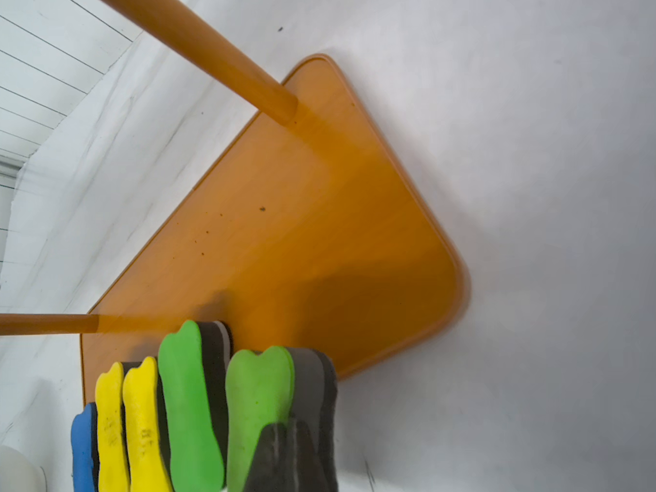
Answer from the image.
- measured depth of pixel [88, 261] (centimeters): 31
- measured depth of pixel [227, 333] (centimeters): 17
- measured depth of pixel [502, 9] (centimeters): 13
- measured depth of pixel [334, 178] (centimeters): 15
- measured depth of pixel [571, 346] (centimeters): 10
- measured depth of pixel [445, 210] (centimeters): 13
